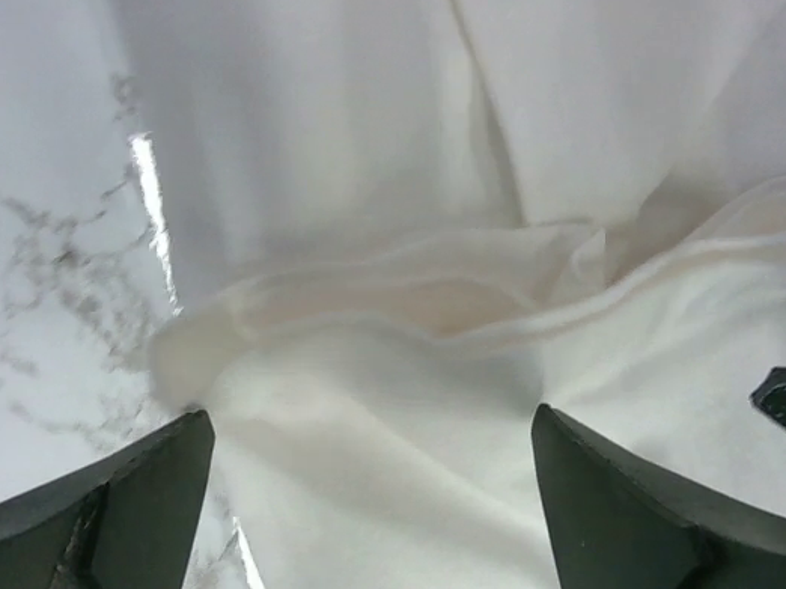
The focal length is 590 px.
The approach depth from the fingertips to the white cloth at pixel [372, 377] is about 0.019 meters.
